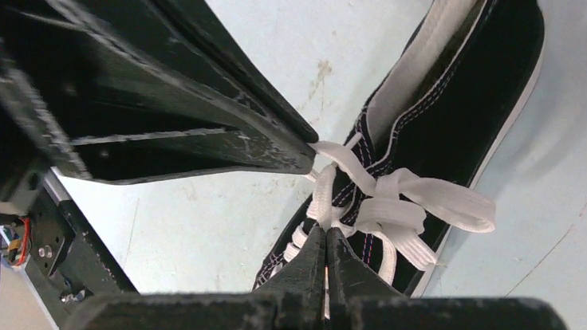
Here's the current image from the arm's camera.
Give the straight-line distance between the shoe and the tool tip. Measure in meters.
0.075 m.
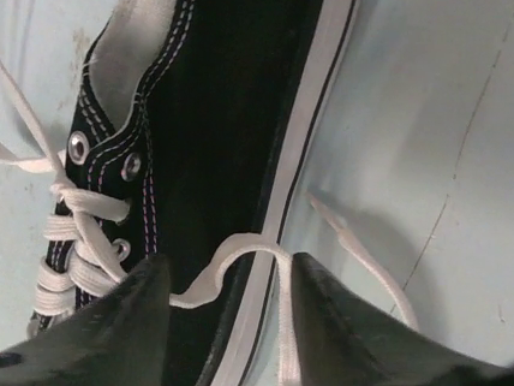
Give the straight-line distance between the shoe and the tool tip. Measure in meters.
0.060 m.
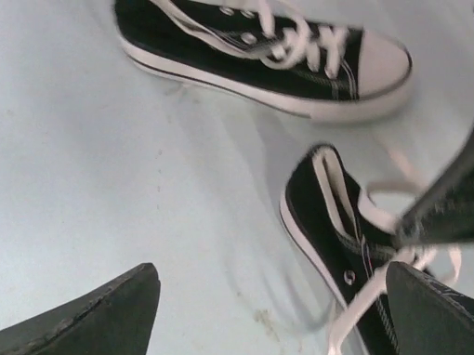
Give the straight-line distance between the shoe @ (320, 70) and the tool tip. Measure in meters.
0.234 m.
